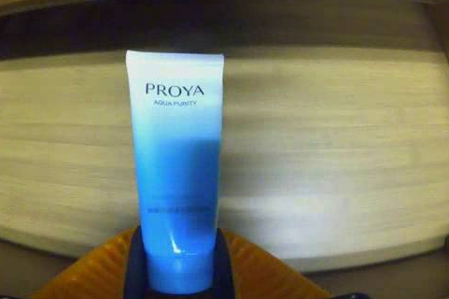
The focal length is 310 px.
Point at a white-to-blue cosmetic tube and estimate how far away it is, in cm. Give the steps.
Location: (176, 80)
Edges: (136, 172), (218, 174)
Apparent size = sqrt((218 - 136)^2 + (174 - 172)^2) = 82 px
Real size: about 3.2 cm
Depth = focal length * real size / apparent size = 310 * 3.2 / 82 = 12.1 cm
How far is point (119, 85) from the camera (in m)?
0.264
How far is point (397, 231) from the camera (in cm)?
19.0
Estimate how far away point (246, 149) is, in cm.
23.2
